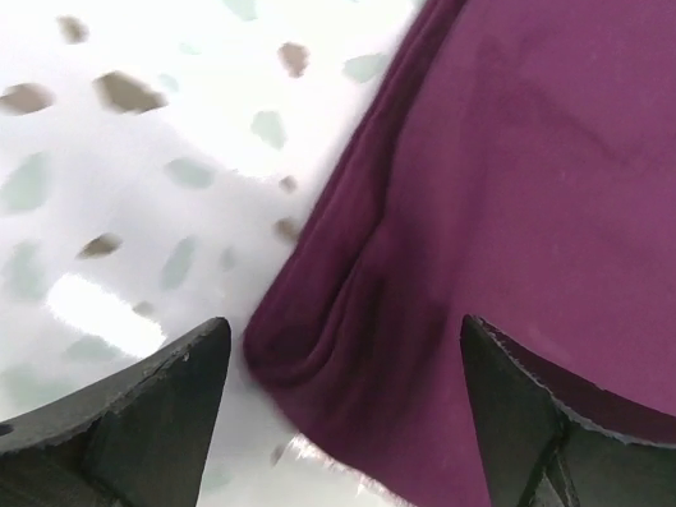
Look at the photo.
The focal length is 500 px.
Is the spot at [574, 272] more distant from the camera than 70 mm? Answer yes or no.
yes
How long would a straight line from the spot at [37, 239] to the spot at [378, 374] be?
Around 112 mm, point to point.
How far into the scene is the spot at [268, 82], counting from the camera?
Around 157 mm.
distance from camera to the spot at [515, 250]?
About 170 mm.
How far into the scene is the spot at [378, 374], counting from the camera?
Roughly 164 mm from the viewpoint.
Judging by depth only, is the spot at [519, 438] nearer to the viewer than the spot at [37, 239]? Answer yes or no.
yes
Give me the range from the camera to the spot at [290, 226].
Around 162 mm.
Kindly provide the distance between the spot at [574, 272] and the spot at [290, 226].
Roughly 101 mm.
